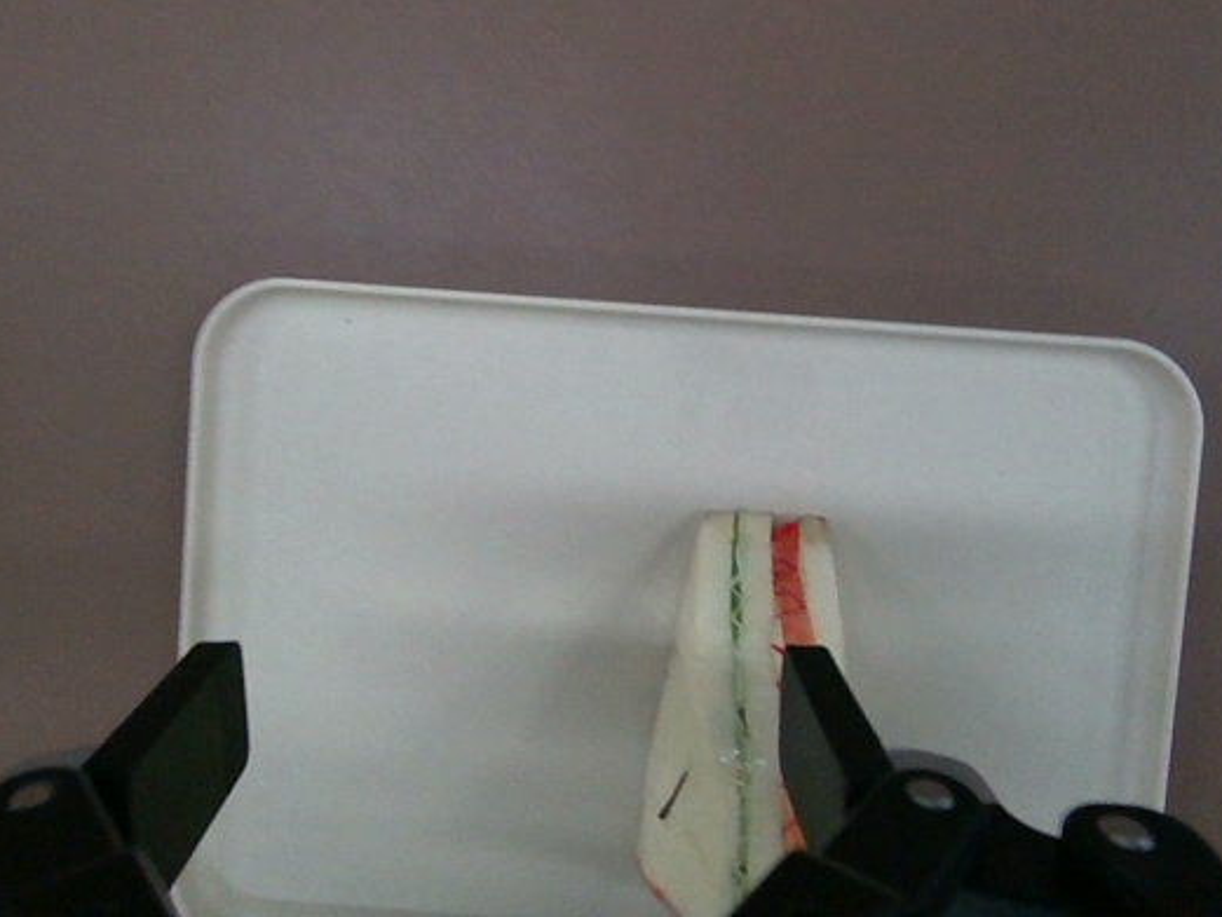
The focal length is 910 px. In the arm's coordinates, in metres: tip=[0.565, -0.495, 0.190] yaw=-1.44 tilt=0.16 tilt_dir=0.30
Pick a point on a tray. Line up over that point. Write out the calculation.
Tray: at (449, 496)
Spot straight below the gripper: (567, 495)
Offset right in the picture ≈ -0.046 m
Offset up in the picture ≈ 0.000 m
Picture right, in the arm's axes = (cos(yaw), sin(yaw)) = (cos(-1.44), sin(-1.44)) = (0.130, -0.991)
Picture up, in the arm's axes = (-sin(yaw), cos(yaw)) = (0.991, 0.130)
Move = offset right * picture right + offset up * picture up = -0.046 * (0.130, -0.991) + 0.000 * (0.991, 0.130) = (-0.006, 0.046) m
Goal = tip + move = (0.565, -0.495) + (-0.006, 0.046) = (0.559, -0.449) m
Distance to move = sqrt((-0.006)^2 + 0.046^2) = 0.046 m
Already lined up (within 0.02 m)? 0.046 >= 0.02, so no
